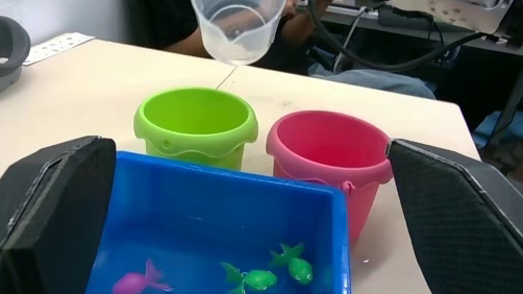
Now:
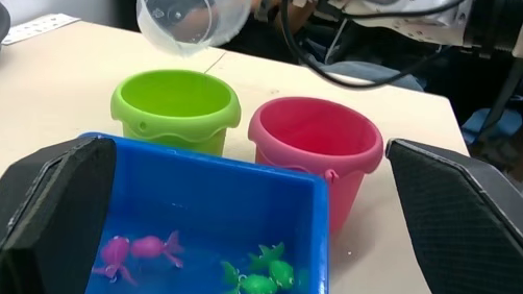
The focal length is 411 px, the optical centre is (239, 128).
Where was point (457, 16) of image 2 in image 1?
moved
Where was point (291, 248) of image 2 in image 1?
[312, 256]
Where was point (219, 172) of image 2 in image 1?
[239, 186]
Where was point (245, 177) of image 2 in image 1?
[265, 191]
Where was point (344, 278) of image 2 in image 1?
[363, 285]
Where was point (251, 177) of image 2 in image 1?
[271, 190]
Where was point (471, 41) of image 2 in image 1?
moved
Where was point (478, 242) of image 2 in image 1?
on the gripper
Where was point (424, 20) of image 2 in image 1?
moved
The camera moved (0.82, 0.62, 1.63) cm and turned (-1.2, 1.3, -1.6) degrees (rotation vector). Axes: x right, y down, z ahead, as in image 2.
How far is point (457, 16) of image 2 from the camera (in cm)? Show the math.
Match in image 1: it moved, so can't triangulate
Depth ≈ 35.9 cm
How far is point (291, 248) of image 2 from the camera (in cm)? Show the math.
Match in image 1: (312, 256)
Lens distortion: small
Without the rotation = (312, 256) rotated by (1.2, -1.3, 1.6) degrees = (299, 248)
Disparity in x = 299 - 291 = 8 px, too small to triangulate
Depth ≈ 32.0 cm
